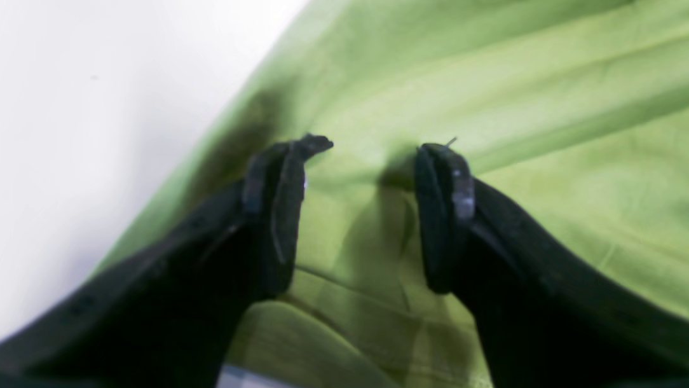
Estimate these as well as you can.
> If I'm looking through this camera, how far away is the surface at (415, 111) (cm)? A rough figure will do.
12
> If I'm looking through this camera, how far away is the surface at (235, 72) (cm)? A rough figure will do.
13
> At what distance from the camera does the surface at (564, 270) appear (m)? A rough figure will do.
0.06
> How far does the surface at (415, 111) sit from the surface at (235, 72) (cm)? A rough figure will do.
7
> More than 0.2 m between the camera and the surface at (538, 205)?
no
